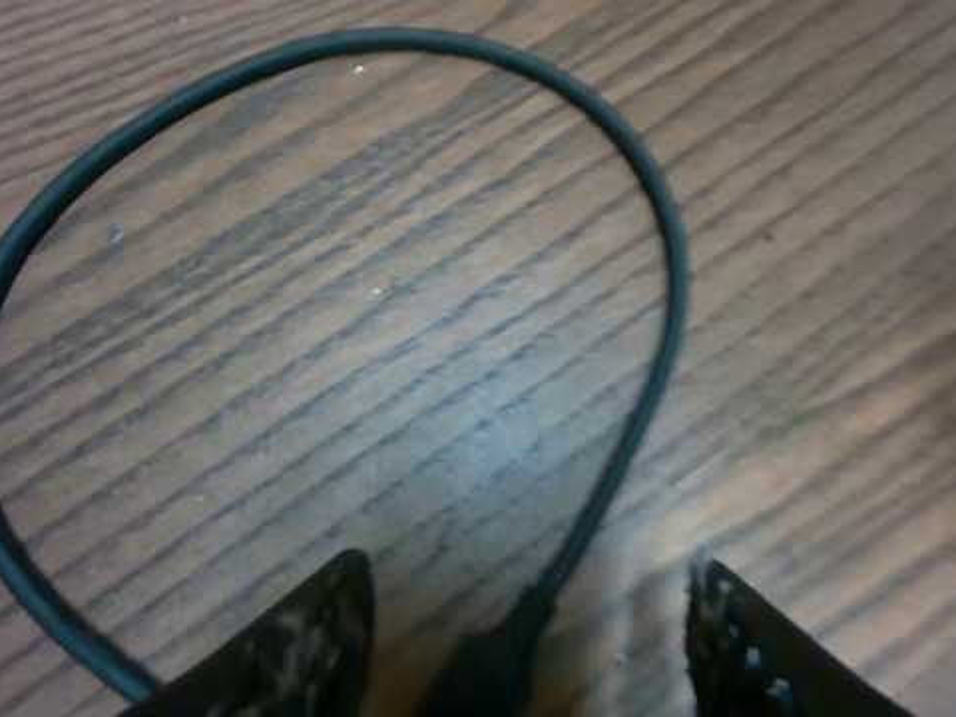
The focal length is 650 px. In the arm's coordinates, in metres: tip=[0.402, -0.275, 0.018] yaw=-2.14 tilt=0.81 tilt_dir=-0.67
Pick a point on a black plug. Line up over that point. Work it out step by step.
Black plug: at (482, 686)
Going straight down, the gripper lands at: (522, 589)
Error right in the picture: about -0.006 m
Error up in the picture: about -0.016 m
Picture right, in the arm's axes = (cos(yaw), sin(yaw)) = (cos(-2.14), sin(-2.14)) = (-0.539, -0.842)
Picture up, in the arm's axes = (-sin(yaw), cos(yaw)) = (0.842, -0.539)
Move = error right * picture right + error up * picture up = -0.006 * (-0.539, -0.842) + (-0.016) * (0.842, -0.539) = (-0.010, 0.014) m
New position = tip + move = (0.402, -0.275) + (-0.010, 0.014) = (0.392, -0.261) m
Distance to move = sqrt((-0.010)^2 + 0.014^2) = 0.017 m
Lined up to begin with (within 0.02 m)? 0.017 < 0.02, so yes
